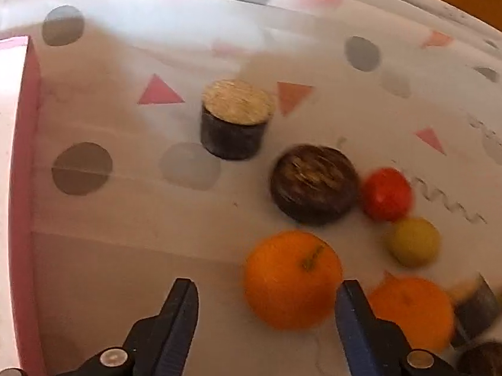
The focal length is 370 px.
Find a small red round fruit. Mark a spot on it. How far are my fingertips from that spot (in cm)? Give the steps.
Where the fingertips would meet: at (264, 287), depth ≈ 13.1 cm
Small red round fruit: at (387, 192), depth ≈ 17.8 cm
Ahead = object depth − fingertip depth = 17.8 − 13.1 = 4.7 cm
Right of the fingertips ≈ 6.3 cm
Down from the fingertips ≈ -3.5 cm
Total distance = √(ahead² + right² + down²) = √(4.7² + 6.3² + (-3.5)²) = 8.6 cm
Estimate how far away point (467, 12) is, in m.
0.358
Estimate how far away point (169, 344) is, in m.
0.077
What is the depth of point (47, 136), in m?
0.163
